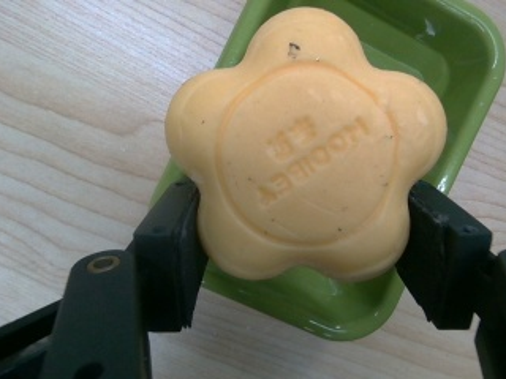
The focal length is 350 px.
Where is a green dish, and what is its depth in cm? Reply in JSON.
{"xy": [430, 38], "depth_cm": 13.9}
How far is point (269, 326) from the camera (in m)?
0.155
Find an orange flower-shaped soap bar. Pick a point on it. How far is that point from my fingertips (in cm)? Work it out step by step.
Where the fingertips would meet: at (304, 209), depth ≈ 11.2 cm
Orange flower-shaped soap bar: at (307, 131), depth ≈ 7.0 cm
Ahead = object depth - fingertip depth = 7.0 - 11.2 = -4.2 cm
Right of the fingertips ≈ -0.3 cm
Down from the fingertips ≈ -1.8 cm
Total distance = √(ahead² + right² + down²) = √((-4.2)² + (-0.3)² + (-1.8)²) = 4.6 cm
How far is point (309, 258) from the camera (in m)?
0.077
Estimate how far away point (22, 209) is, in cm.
14.3
